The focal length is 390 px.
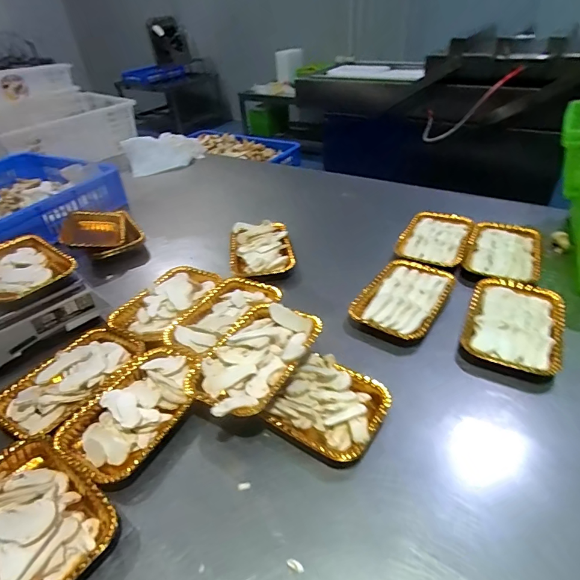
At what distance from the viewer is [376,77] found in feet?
7.975

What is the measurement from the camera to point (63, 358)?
1.866ft

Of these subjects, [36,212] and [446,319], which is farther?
[36,212]

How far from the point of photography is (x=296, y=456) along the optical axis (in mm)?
455

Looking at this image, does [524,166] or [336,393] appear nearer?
[336,393]

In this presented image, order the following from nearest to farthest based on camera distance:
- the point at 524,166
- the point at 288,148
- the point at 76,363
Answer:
the point at 76,363 < the point at 288,148 < the point at 524,166

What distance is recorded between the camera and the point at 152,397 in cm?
50.2

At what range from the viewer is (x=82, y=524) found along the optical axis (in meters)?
0.397

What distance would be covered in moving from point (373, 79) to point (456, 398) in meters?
2.411

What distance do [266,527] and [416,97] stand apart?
190.4 cm

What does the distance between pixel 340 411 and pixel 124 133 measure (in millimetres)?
1283

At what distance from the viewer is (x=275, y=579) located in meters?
0.358

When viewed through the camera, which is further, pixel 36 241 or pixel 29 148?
pixel 29 148

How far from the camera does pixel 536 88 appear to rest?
1.581 m

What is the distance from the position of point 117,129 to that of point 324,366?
121.2 centimetres

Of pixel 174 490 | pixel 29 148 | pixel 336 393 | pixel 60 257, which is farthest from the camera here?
pixel 29 148

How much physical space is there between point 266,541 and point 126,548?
13.8 cm

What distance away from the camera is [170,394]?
51.0cm

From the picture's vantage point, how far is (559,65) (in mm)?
1489

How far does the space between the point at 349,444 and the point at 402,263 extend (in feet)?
1.241

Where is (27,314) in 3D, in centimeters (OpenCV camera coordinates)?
(-38.2, 3.6, 57.2)

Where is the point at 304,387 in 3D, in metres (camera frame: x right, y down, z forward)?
(0.019, 0.126, 0.506)

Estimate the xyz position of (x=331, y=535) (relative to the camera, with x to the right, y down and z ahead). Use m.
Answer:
(0.041, 0.240, 0.384)
